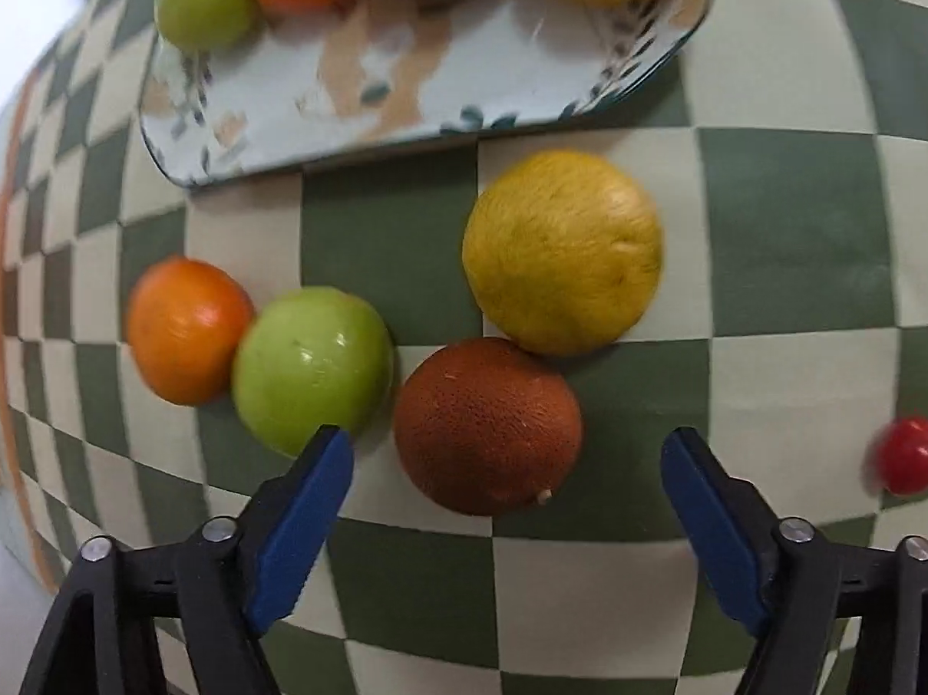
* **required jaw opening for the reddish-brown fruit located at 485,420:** 5 cm
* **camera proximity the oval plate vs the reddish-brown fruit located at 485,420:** the reddish-brown fruit
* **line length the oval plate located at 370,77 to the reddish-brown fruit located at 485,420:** 14 cm
